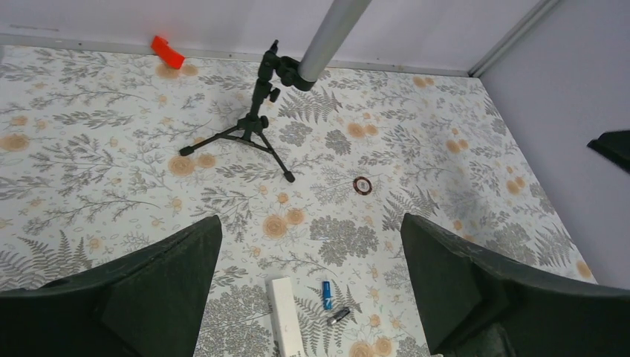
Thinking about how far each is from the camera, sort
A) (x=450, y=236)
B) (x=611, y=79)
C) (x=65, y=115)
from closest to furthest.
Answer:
1. (x=450, y=236)
2. (x=65, y=115)
3. (x=611, y=79)

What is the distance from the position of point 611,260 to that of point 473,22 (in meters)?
0.653

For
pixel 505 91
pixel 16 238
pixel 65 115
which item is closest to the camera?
pixel 16 238

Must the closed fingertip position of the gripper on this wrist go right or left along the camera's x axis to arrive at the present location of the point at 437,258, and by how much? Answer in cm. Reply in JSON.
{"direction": "right", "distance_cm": 4.3}

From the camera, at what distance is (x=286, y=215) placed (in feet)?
1.782

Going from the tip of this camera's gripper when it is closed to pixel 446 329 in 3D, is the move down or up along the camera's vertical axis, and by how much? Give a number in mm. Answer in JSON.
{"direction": "down", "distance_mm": 28}

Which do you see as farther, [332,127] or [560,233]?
[560,233]

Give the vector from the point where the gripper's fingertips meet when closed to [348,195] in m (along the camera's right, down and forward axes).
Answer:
(0.063, 0.006, 0.457)

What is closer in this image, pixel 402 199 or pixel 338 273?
pixel 338 273

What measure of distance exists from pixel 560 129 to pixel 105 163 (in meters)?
0.997

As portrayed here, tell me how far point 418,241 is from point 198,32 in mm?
650

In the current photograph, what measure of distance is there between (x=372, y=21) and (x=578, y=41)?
19.59 inches

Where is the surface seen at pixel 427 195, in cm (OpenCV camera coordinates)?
(23.5, 2.8, 67.5)

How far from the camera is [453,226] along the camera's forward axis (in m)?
0.660

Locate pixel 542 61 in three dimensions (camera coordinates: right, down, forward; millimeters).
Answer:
(589, -313, 822)

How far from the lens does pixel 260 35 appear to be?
2.192 feet

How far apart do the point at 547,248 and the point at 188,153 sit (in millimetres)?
794

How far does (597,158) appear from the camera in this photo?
28.98 inches

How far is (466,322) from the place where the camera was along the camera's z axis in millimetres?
88

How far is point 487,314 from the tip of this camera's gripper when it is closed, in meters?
0.086

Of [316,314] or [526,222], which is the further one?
[526,222]

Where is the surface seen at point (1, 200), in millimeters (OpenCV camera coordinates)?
(-414, 24, 416)

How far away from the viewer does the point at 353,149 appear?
662 mm

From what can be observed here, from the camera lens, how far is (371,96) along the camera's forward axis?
0.757 metres

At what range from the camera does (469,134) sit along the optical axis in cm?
82.1

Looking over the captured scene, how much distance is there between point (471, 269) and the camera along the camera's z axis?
86 mm

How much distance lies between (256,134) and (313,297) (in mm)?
279
